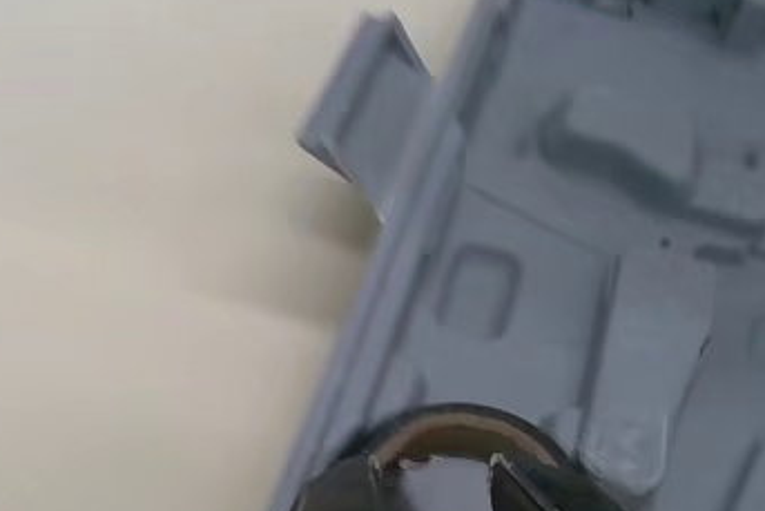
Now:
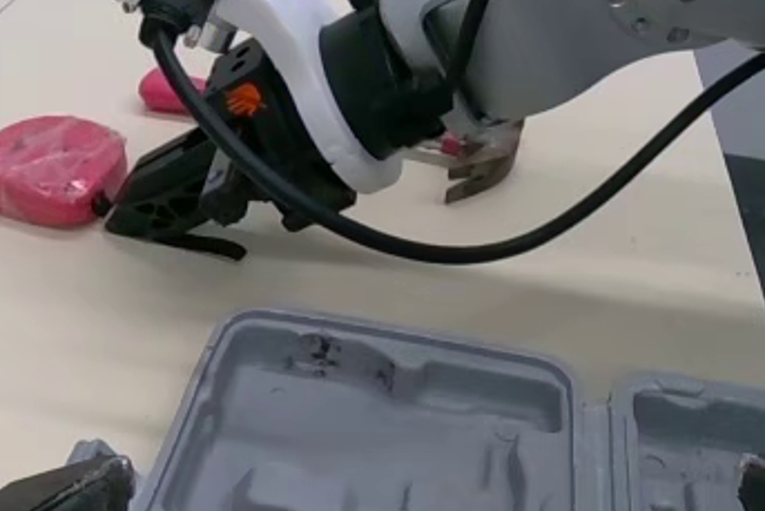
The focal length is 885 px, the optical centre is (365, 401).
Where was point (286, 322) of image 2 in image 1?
out of view
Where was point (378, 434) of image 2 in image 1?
[707, 88]
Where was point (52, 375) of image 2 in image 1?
out of view
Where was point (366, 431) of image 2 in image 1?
[692, 84]
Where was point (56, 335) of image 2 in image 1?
out of view
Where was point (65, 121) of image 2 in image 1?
out of view
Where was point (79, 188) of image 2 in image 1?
out of view
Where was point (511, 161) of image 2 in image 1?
out of view
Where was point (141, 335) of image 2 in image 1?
out of view
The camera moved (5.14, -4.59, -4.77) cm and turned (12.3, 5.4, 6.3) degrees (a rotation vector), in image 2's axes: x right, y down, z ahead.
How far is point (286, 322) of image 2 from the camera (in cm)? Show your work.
Match in image 1: out of view, so can't triangulate
Depth ~ 28.9 cm
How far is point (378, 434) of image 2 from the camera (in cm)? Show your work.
Match in image 1: (707, 88)
Lens distortion: small
Corrected for the turn = (707, 88) rotated by (-12.3, -5.4, -6.3) degrees = (576, 267)
Shift in x = 576 - 378 = 198 px
Pixels from centre = 576 - 365 = 211 px
Depth = (focal length * move right - pixels from centre * move ahead) / shift = (885 * 5.14 - 211 * (-4.77)) / 198 = (4548.9 - (-1006.47)) / 198 = 5555.37 / 198 = 28.1 cm
